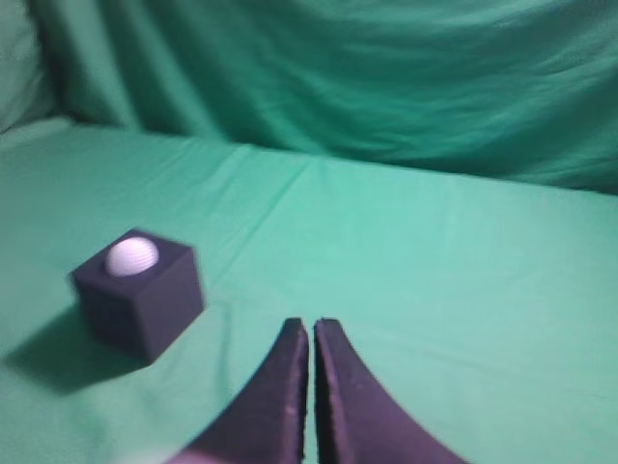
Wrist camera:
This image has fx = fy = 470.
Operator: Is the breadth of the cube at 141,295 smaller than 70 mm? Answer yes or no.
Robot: no
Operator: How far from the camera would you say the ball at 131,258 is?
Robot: 431 mm
